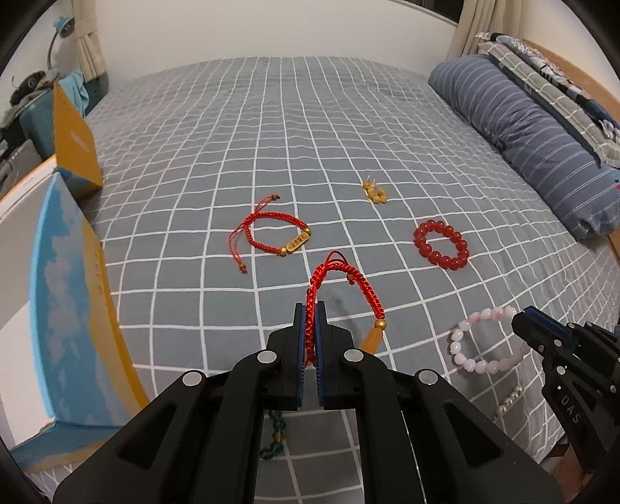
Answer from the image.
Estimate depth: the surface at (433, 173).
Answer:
The surface at (433, 173) has a depth from the camera of 36.4 cm.
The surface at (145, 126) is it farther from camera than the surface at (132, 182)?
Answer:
Yes.
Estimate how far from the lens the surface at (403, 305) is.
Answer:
The scene depth at the surface at (403, 305) is 20.0 cm.
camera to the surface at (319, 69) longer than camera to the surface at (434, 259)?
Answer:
Yes.
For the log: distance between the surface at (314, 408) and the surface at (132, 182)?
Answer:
A string stretched from the surface at (314, 408) to the surface at (132, 182) would measure 39.9 cm.
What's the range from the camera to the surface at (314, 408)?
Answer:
From the lens, the surface at (314, 408) is about 15.1 cm away.
